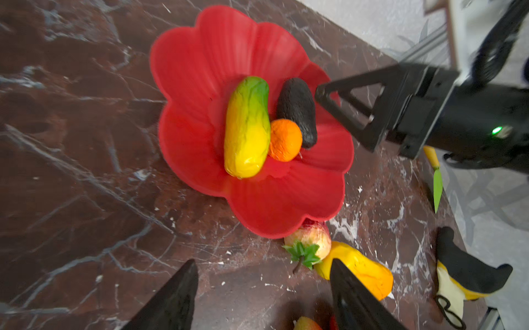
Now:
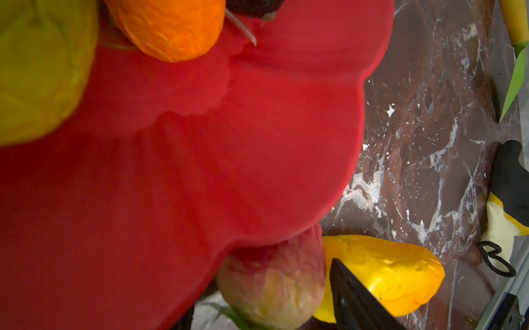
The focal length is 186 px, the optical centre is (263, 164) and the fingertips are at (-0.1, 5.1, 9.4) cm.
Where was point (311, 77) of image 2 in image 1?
[323, 167]
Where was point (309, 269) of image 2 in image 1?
[326, 232]
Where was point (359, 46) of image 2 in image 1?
[341, 159]
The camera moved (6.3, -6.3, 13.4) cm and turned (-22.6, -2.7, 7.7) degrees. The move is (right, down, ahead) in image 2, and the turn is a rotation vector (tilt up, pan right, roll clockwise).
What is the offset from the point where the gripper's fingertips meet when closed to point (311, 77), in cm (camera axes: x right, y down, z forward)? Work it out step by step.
Match in image 1: (323, 167)
Lens distortion: small
With the camera's turn undone = (323, 167) rotated by (22.6, 2.7, -7.7) degrees = (333, 80)
Disparity in x = 333 - 311 = 22 px
Pixels from centre = 333 - 263 = 70 px
Depth = (focal length * move right - pixels from centre * move ahead) / disparity = (186 * 6.3 - 70 * 13.4) / 22 = (1171.8 - 938) / 22 = 233.8 / 22 = 10.6 cm
Right of the camera ~ 2.7 cm
Down from the camera ~ -4.6 cm
Offset = (right, down, depth) - fingertips = (2.7, -4.6, 10.6) - (-0.1, 5.1, 9.4) = (2.8, -9.7, 1.2) cm
If I closed now, would that point be between the fingertips? no
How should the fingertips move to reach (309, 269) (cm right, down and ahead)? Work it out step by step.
Match in image 1: (326, 232)
Lens distortion: small
With the camera's turn undone = (326, 232) rotated by (22.6, 2.7, -7.7) degrees = (336, 147)
Disparity in y = 147 - 269 = -122 px
Pixels from centre = 147 - 164 = -17 px
Depth = (focal length * move down - pixels from centre * move ahead) / disparity = (186 * (-6.3) - (-17) * 13.4) / (-122) = (-1171.8 - (-227.8)) / (-122) = -944 / (-122) = 7.7 cm
Right of the camera ~ 1.9 cm
Down from the camera ~ 4.1 cm
Offset = (right, down, depth) - fingertips = (1.9, 4.1, 7.7) - (-0.1, 5.1, 9.4) = (2.0, -1.0, -1.7) cm
If I closed now, would that point be between the fingertips? maybe
